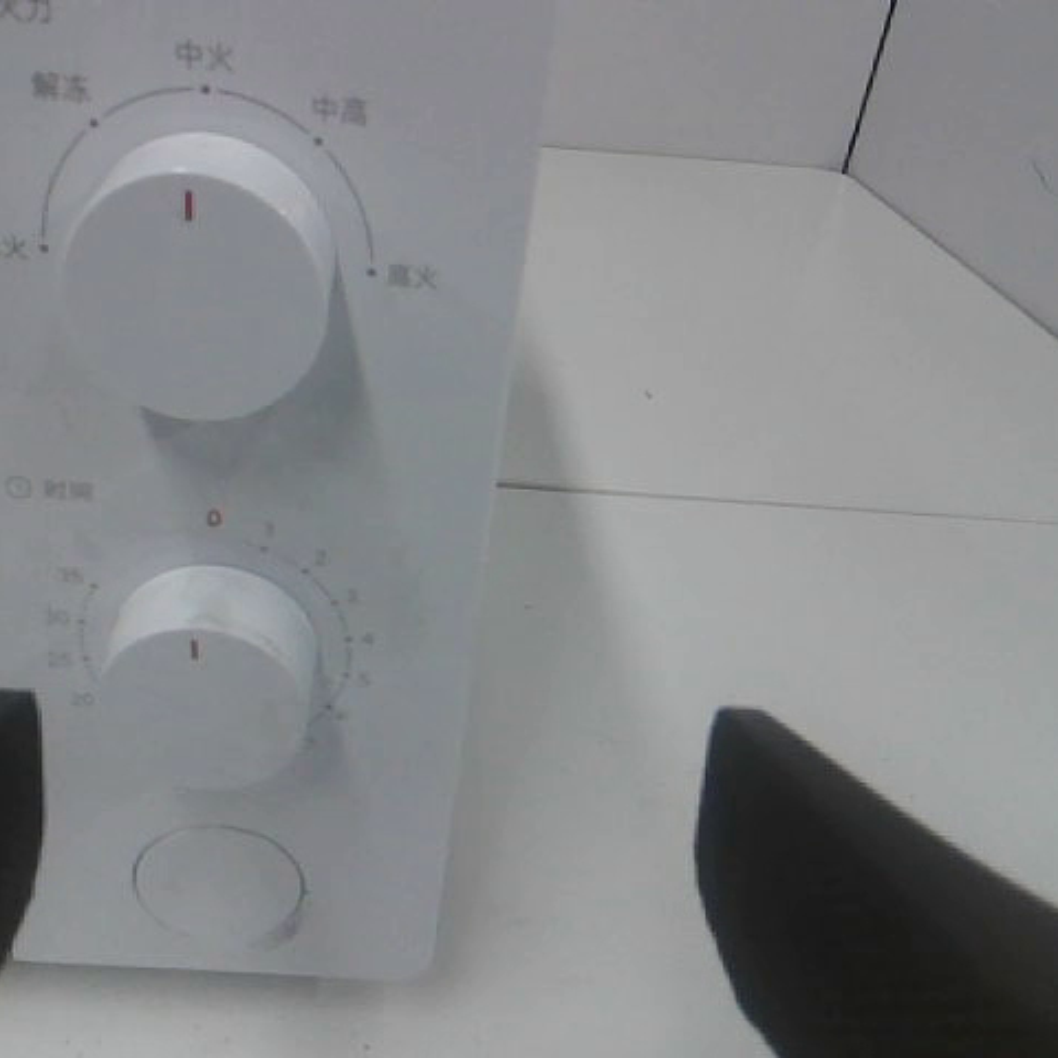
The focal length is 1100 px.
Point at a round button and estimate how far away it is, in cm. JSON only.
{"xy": [219, 887], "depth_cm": 23.4}
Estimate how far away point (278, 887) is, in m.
0.23
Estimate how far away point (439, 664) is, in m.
0.20
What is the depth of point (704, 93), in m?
0.95
